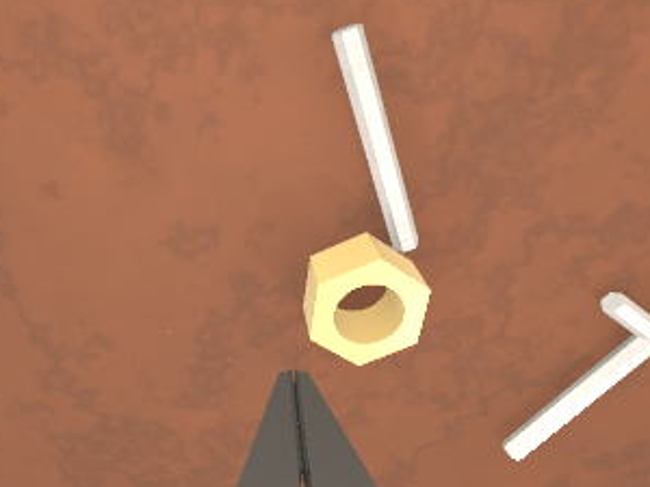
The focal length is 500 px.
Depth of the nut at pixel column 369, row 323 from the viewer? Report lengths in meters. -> 0.191 m
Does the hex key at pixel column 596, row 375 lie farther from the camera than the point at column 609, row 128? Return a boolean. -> true
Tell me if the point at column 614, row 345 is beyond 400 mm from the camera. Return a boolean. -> false
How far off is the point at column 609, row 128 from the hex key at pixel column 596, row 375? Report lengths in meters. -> 0.106 m
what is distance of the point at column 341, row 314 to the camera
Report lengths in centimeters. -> 19.3 cm
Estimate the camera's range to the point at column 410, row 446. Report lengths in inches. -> 9.4 in
